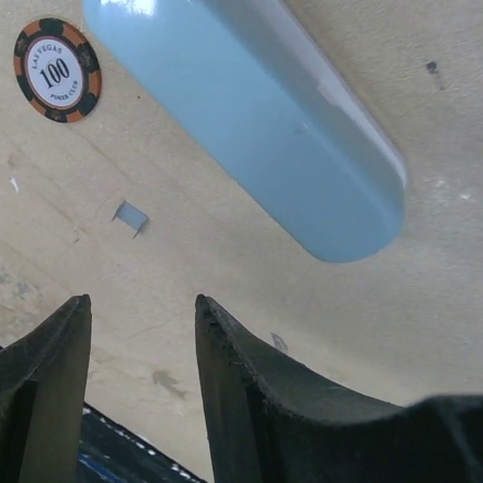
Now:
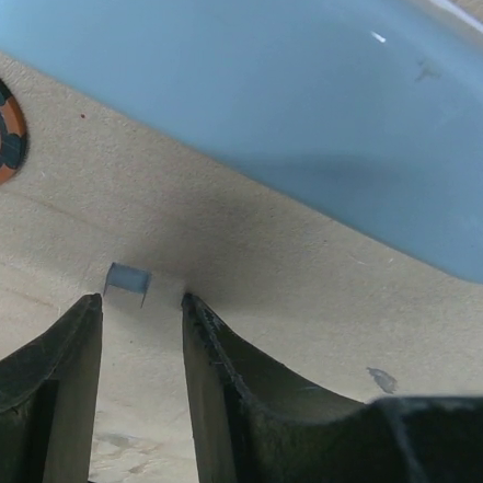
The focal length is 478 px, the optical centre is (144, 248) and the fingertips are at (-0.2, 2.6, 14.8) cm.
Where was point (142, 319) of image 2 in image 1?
[131, 249]
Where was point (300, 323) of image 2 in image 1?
[235, 285]
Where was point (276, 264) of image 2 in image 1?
[230, 236]
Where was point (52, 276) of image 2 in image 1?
[80, 198]
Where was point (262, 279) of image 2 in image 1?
[218, 245]
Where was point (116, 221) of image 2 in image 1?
[136, 173]
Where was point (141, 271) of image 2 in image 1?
[142, 213]
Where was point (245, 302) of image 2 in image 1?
[204, 259]
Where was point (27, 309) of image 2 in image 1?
[54, 218]
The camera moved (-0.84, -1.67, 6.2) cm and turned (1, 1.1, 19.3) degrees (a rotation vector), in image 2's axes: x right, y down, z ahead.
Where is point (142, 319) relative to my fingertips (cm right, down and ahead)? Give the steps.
Same point in image 1: (131, 249)
Lens distortion: small
Without the rotation = (131, 249) rotated by (-1, -1.1, -19.3) degrees = (124, 263)
Shift in y = 263 - 319 = -56 px
Pixels from centre = 263 - 248 = 15 px
Depth = (focal length · move down - pixels from centre · move ahead) / shift = (478 · (-1.67) - 15 · 6.2) / (-56) = (-798.26 - 93) / (-56) = -891.26 / (-56) = 15.9 cm
Right of the camera = (x - centre x) · depth / focal length = (142 - 144) · 15.9 / 478 = -0.1 cm
Down from the camera = (y - centre y) · depth / focal length = (319 - 248) · 15.9 / 478 = 2.4 cm
From the fingertips = (right, down, depth) - fingertips = (-0.1, 2.4, 15.9) - (-0.2, 2.6, 14.8) = (0.1, -0.2, 1.1) cm
Between the fingers? maybe
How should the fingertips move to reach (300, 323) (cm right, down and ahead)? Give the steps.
Same point in image 1: (235, 285)
Lens distortion: small
Without the rotation = (235, 285) rotated by (-1, -1.1, -19.3) degrees = (234, 263)
Shift in x = 234 - 300 = -66 px
Pixels from centre = 234 - 144 = 90 px
Depth = (focal length · move right - pixels from centre · move ahead) / shift = (478 · (-0.84) - 90 · 6.2) / (-66) = (-401.52 - 558) / (-66) = -959.52 / (-66) = 14.5 cm
Right of the camera = (x - centre x) · depth / focal length = (300 - 144) · 14.5 / 478 = 4.7 cm
Down from the camera = (y - centre y) · depth / focal length = (323 - 248) · 14.5 / 478 = 2.3 cm
From the fingertips = (right, down, depth) - fingertips = (4.7, 2.3, 14.5) - (-0.2, 2.6, 14.8) = (4.9, -0.3, -0.3) cm
Between the fingers? maybe
